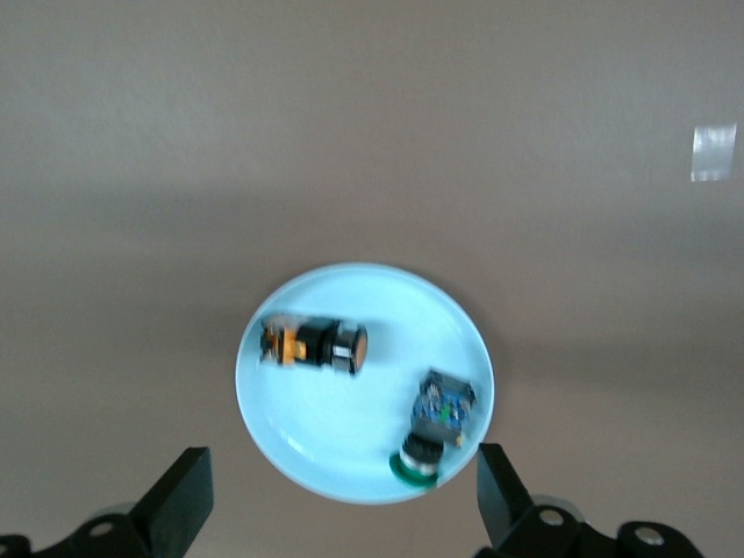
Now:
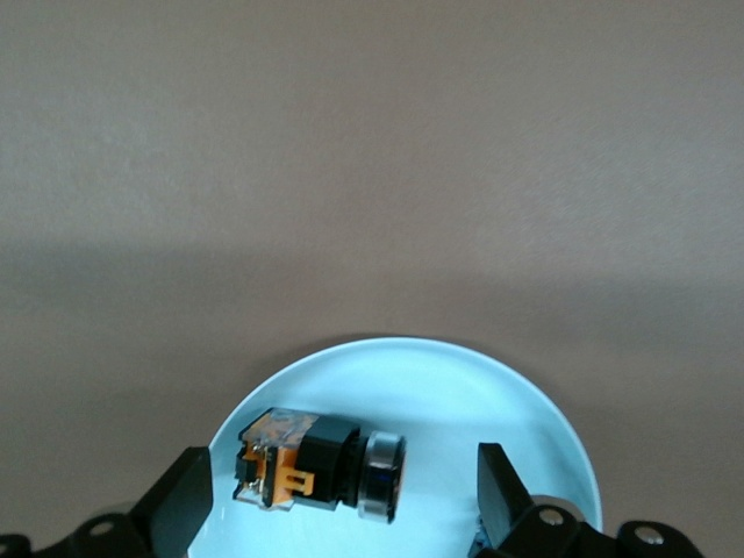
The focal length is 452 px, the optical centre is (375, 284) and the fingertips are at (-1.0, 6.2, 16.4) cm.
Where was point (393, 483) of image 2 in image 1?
[351, 352]
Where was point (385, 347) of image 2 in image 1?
[356, 269]
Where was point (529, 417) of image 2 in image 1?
[449, 319]
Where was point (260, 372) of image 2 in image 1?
[275, 287]
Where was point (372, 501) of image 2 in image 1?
[340, 363]
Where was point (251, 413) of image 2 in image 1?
[270, 312]
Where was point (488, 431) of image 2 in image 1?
[424, 328]
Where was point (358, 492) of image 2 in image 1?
[332, 358]
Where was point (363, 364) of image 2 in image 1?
[341, 281]
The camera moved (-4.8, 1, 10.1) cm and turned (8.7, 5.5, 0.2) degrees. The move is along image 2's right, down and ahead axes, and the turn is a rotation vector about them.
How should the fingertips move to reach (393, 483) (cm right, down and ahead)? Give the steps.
Match in image 1: (351, 352)
Lens distortion: small
With the camera's turn undone = (351, 352) rotated by (-8.7, -5.5, -0.2) degrees = (306, 426)
Disparity in x = 306 − 393 = -87 px
Pixels from centre = 306 − 375 = -69 px
Depth = (focal length × move right − pixels from centre × move ahead) ÷ disparity = (452 × (-4.8) − (-69) × 10.1) ÷ (-87) = (-2169.6 − (-696.9)) ÷ (-87) = -1472.7 ÷ (-87) = 16.9 cm
Right of the camera = (x − centre x) × depth ÷ focal length = (393 − 375) × 16.9 ÷ 452 = 0.7 cm
Down from the camera = (y − centre y) × depth ÷ focal length = (483 − 284) × 16.9 ÷ 452 = 7.4 cm
From the fingertips = (right, down, depth) − fingertips = (0.7, 7.4, 16.9) − (-1.0, 6.2, 16.4) = (1.7, 1.2, 0.5) cm
If I closed now, would that point be between the fingertips? maybe
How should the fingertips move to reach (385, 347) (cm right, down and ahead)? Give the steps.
Match in image 1: (356, 269)
Lens distortion: small
With the camera's turn undone = (356, 269) rotated by (-8.7, -5.5, -0.2) degrees = (312, 338)
Disparity in x = 312 − 385 = -73 px
Pixels from centre = 312 − 375 = -63 px
Depth = (focal length × move right − pixels from centre × move ahead) ÷ disparity = (452 × (-4.8) − (-63) × 10.1) ÷ (-73) = (-2169.6 − (-636.3)) ÷ (-73) = -1533.3 ÷ (-73) = 21.0 cm
Right of the camera = (x − centre x) × depth ÷ focal length = (385 − 375) × 21.0 ÷ 452 = 0.5 cm
Down from the camera = (y − centre y) × depth ÷ focal length = (347 − 284) × 21.0 ÷ 452 = 2.9 cm
From the fingertips = (right, down, depth) − fingertips = (0.5, 2.9, 21.0) − (-1.0, 6.2, 16.4) = (1.5, -3.3, 4.6) cm
If I closed now, would that point be between the fingertips? no
